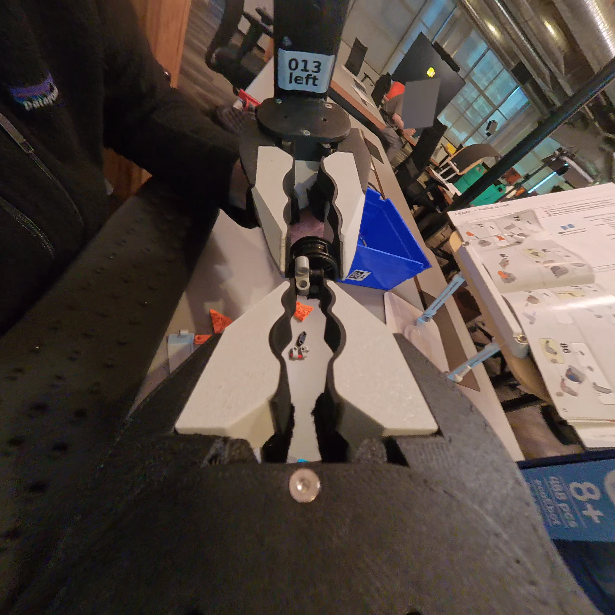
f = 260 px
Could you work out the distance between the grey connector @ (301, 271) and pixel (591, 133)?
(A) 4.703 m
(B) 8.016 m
(B) 8.016 m
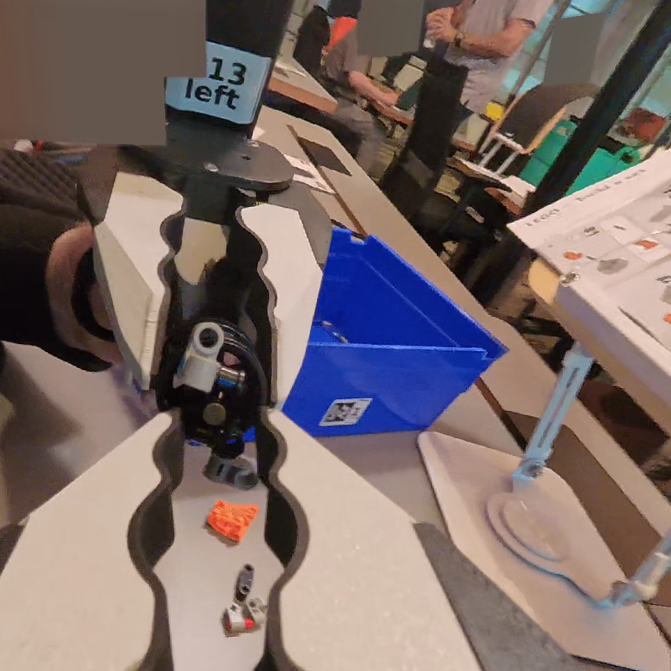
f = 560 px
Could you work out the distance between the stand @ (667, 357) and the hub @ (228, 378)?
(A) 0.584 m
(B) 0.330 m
(B) 0.330 m
